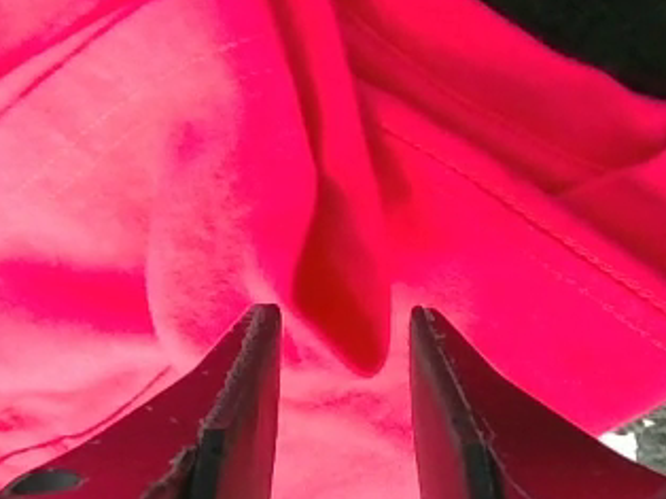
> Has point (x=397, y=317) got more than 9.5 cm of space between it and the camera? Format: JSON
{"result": true}
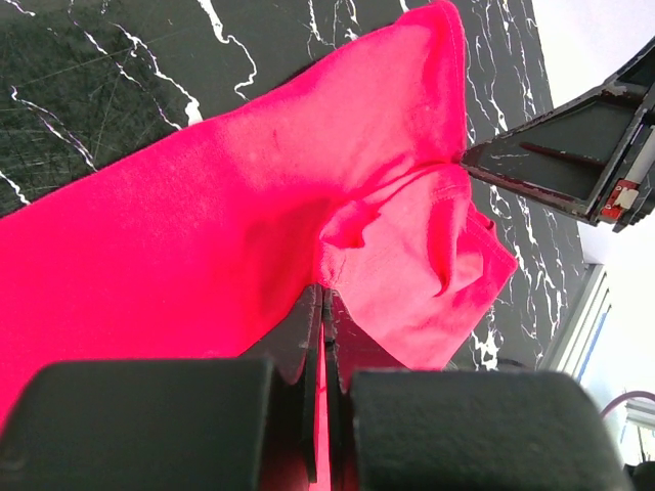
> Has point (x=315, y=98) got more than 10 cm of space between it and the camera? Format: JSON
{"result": true}
